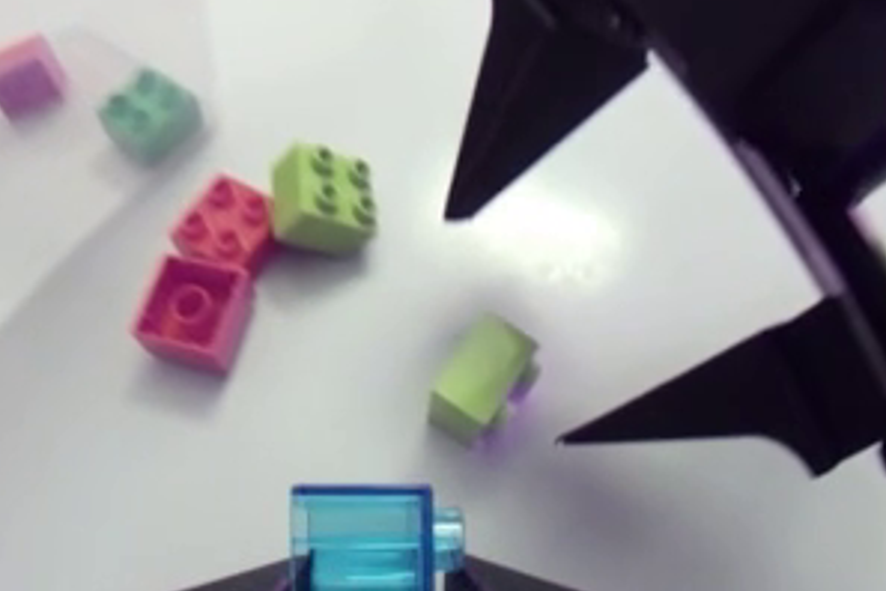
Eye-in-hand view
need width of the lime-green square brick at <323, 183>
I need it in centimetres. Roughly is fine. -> 3 cm
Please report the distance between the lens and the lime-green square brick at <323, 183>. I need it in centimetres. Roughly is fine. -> 22 cm
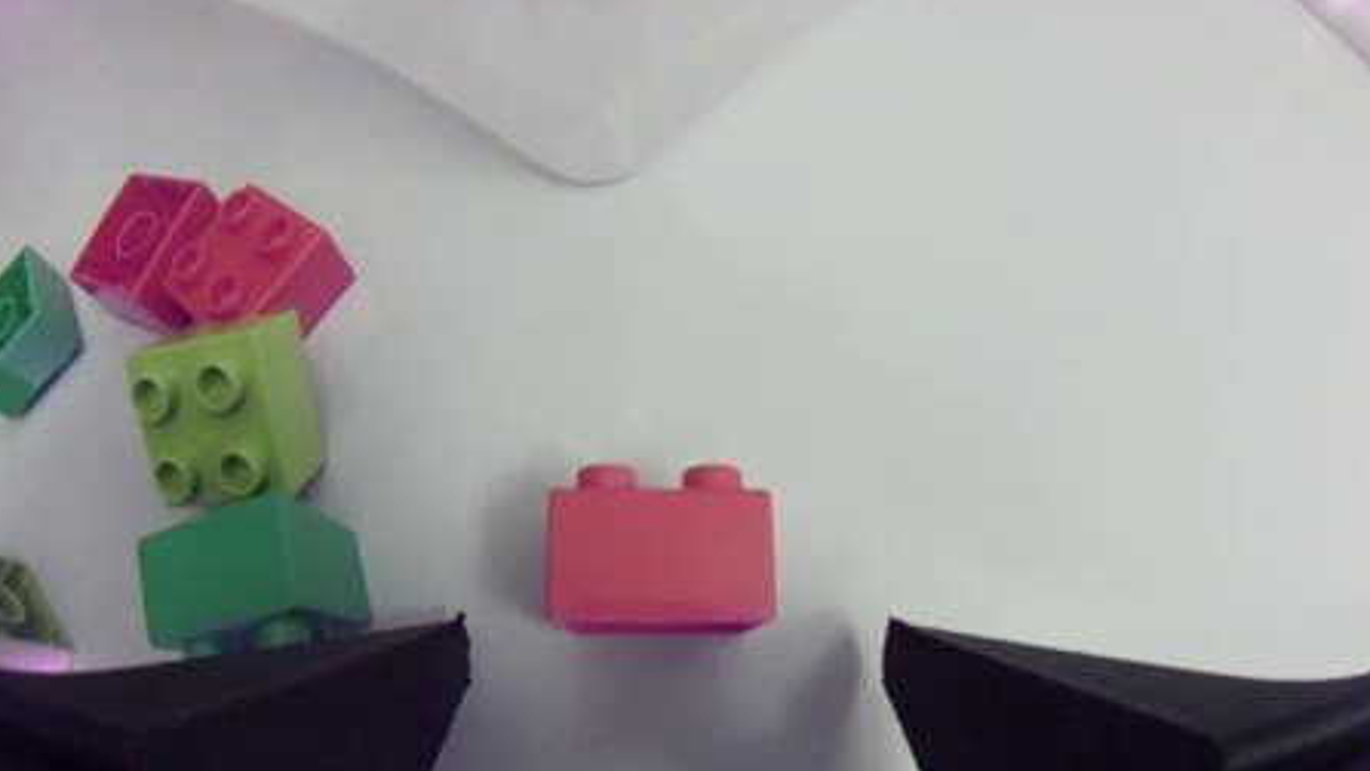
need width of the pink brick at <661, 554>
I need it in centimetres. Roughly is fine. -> 2 cm
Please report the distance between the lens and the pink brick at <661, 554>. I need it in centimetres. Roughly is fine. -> 9 cm
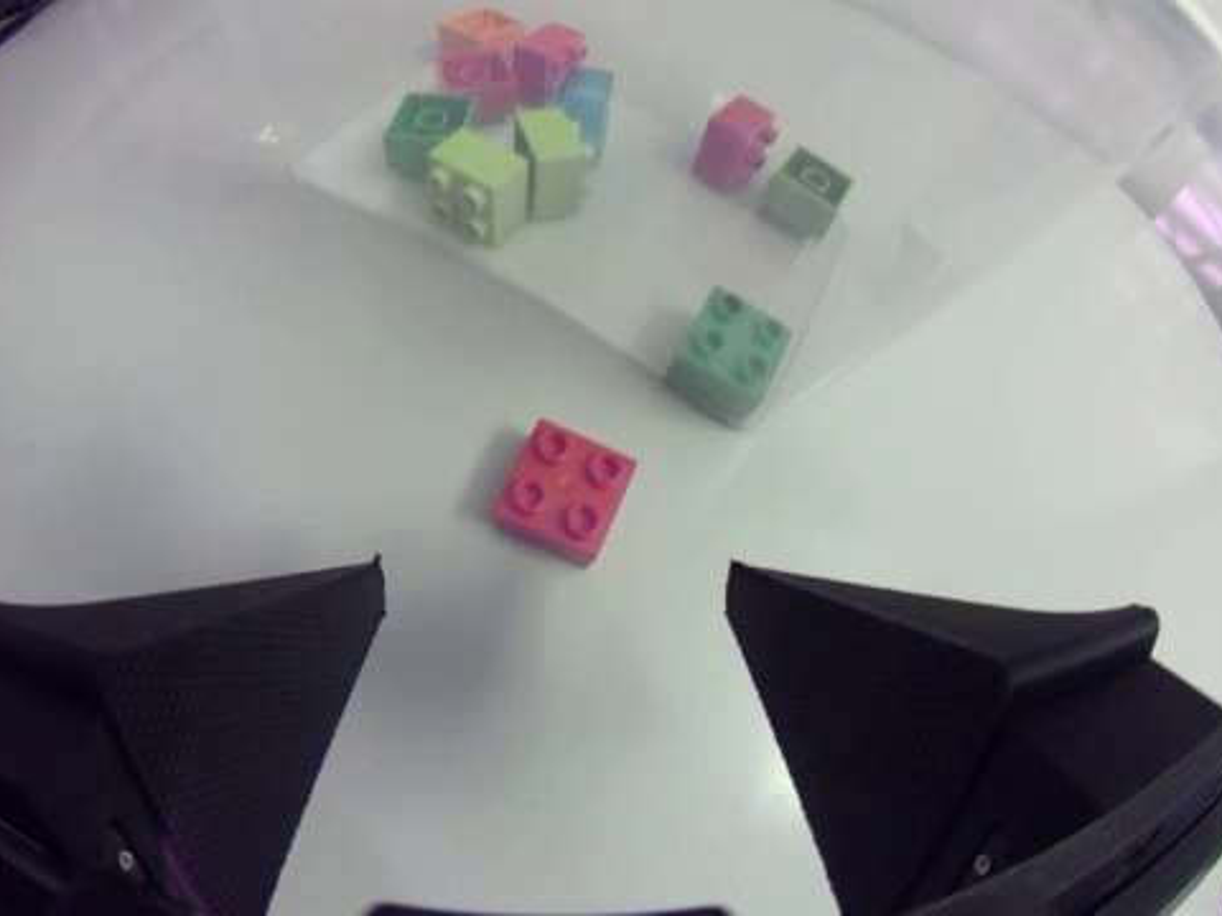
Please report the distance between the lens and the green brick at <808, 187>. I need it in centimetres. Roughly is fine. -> 10 cm
